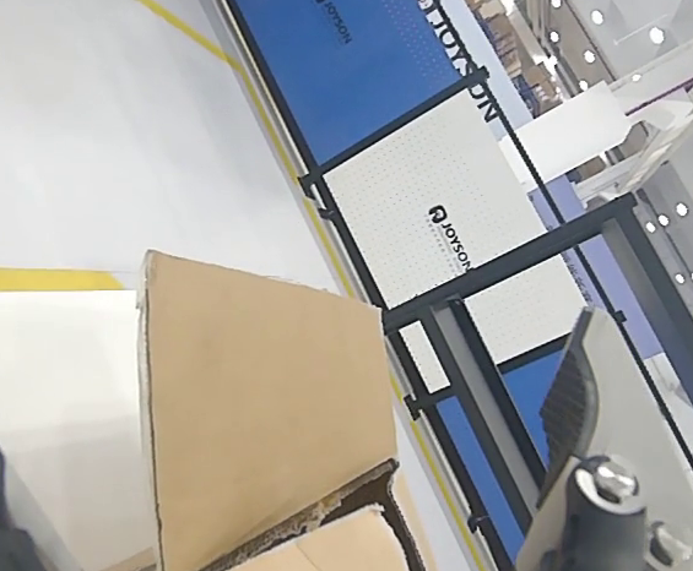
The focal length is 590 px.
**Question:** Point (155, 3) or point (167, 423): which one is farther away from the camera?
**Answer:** point (155, 3)

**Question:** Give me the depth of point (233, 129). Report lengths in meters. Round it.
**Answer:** approx. 2.8 metres

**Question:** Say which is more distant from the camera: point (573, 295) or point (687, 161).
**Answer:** point (687, 161)

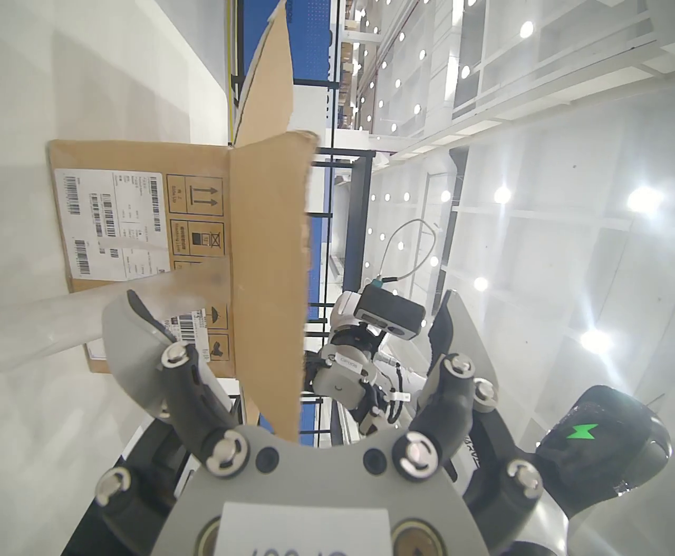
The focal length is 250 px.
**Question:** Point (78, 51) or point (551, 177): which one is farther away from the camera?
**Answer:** point (551, 177)

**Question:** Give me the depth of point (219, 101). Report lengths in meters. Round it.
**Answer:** approx. 0.6 metres

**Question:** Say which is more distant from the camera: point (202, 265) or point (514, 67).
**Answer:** point (514, 67)

